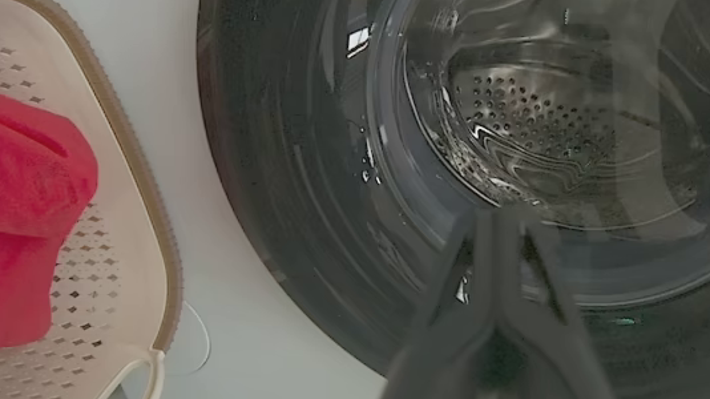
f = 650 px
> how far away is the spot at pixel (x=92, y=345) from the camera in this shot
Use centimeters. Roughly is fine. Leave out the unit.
50
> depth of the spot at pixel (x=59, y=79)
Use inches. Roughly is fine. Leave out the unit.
18
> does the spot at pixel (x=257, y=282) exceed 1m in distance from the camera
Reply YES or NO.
NO
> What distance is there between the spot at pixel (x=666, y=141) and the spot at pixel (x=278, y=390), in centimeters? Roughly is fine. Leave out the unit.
38
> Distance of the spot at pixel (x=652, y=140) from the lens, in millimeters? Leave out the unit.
394
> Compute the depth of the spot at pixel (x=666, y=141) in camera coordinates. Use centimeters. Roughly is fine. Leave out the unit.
39
